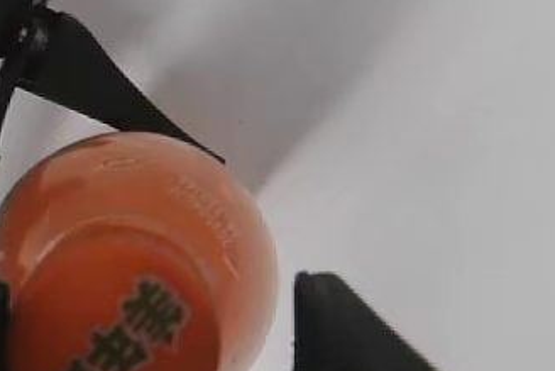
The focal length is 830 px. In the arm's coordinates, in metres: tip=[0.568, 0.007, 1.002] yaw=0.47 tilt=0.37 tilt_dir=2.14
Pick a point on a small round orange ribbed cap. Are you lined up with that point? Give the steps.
Small round orange ribbed cap: at (127, 292)
Where the gripper would land: (153, 342)
Offset right in the image ~ -0.003 m
Offset up in the image ~ 0.010 m
Image right, in the arm's axes = (cos(yaw), sin(yaw)) = (cos(0.47), sin(0.47)) = (0.892, 0.453)
Image up, in the arm's axes = (-sin(yaw), cos(yaw)) = (-0.453, 0.892)
Move = offset right * image right + offset up * image up = -0.003 * (0.892, 0.453) + 0.010 * (-0.453, 0.892) = (-0.007, 0.008) m
New position = tip + move = (0.568, 0.007) + (-0.007, 0.008) = (0.561, 0.015) m
Length of the move = sqrt((-0.007)**2 + 0.008**2) = 0.011 m
Lined up (within 0.02 m)? 0.011 < 0.02, so yes
